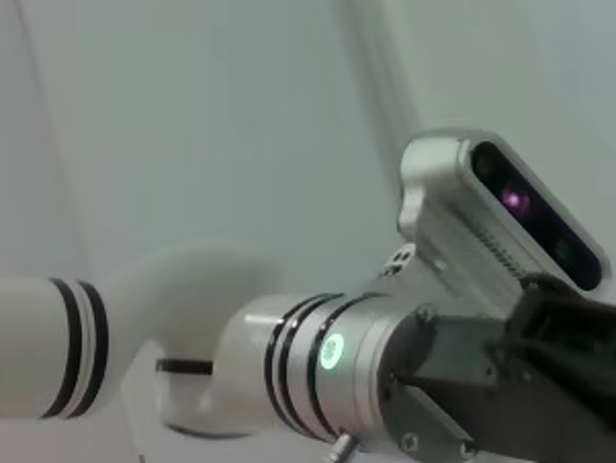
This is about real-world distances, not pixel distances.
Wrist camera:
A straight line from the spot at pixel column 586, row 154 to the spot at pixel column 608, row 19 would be 12.7 cm long.
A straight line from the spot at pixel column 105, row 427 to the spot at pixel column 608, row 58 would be 81.1 cm long.
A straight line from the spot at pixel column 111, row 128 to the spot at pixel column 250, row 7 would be 21.7 cm long.
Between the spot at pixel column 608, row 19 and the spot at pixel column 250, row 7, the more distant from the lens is the spot at pixel column 250, row 7.
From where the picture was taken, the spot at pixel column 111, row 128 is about 147.0 cm away.
